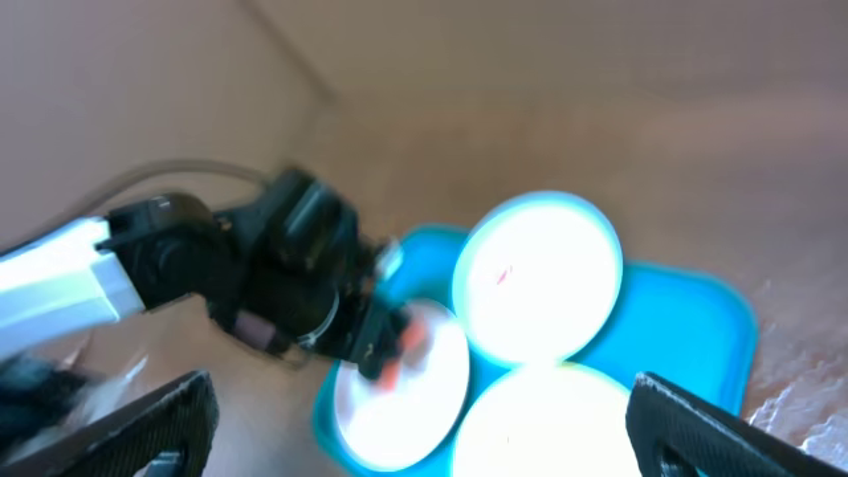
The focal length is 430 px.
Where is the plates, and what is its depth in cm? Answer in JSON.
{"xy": [537, 280], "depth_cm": 46.5}
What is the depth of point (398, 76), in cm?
81.5
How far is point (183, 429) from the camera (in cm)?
8.2
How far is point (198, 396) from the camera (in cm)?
8.8
